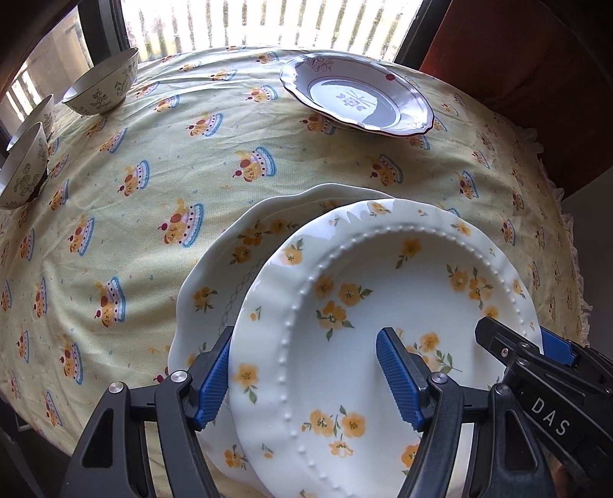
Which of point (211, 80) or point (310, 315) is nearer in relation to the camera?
point (310, 315)

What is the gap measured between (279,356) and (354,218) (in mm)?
74

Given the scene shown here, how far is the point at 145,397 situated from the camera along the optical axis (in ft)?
0.199

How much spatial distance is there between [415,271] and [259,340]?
92 mm

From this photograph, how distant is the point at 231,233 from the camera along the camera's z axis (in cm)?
12.5

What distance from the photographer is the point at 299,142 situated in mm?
196

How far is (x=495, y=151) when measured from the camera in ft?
0.876

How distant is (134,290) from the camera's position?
139 mm

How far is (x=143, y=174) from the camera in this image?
165mm

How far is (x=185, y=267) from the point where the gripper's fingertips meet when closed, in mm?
94

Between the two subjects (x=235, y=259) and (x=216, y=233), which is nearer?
(x=235, y=259)

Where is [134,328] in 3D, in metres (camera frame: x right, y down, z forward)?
(-0.127, 0.044, 0.133)

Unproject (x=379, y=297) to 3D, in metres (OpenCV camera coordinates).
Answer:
(0.037, 0.016, 0.122)

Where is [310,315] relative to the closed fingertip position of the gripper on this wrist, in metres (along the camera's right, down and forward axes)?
(0.001, -0.013, -0.025)

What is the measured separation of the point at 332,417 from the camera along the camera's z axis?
93 millimetres

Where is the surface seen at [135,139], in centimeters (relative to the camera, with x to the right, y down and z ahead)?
(-18.6, -13.7, 17.3)

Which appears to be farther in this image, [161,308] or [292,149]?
[292,149]

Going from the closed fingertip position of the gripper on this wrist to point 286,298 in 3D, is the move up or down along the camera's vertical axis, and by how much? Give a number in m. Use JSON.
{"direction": "up", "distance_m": 0.021}

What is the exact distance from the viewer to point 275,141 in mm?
192

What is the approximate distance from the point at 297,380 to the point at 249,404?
0.023 metres

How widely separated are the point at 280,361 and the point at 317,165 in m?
0.162

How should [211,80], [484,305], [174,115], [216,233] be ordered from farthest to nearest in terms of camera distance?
[211,80] → [174,115] → [216,233] → [484,305]

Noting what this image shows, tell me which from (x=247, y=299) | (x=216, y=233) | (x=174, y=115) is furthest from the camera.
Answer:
(x=174, y=115)

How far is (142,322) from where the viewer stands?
135 mm

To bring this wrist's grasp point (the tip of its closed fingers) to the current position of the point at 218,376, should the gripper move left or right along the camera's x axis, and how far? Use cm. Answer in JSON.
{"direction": "left", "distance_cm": 3.6}

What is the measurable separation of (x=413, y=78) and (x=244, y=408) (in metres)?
0.491

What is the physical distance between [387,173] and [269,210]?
0.416ft
